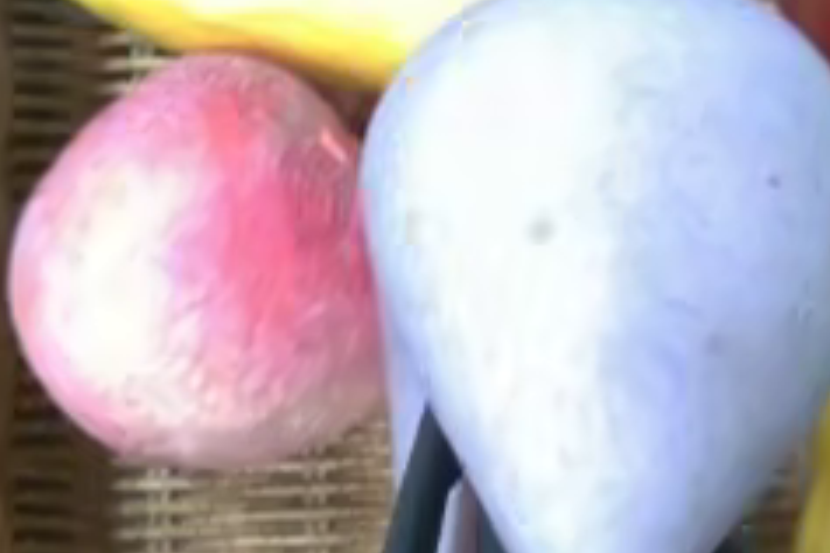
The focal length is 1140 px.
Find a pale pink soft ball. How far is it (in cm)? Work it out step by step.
Pixel: (194, 299)
Edges: (164, 71), (212, 467)
Span in pixels = sqrt((212 - 164)**2 + (467 - 71)**2) = 399 px
Physical span ~ 6.4 cm
Distance = focal length * physical span / span in pixels = 1140 * 6.4 / 399 = 18.3 cm
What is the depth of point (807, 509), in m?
0.213
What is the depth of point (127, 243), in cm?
17.2
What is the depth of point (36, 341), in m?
0.182
